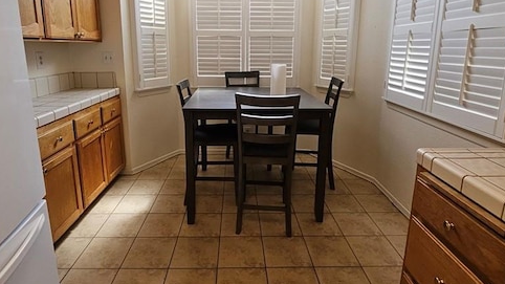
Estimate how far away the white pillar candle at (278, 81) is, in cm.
258.2
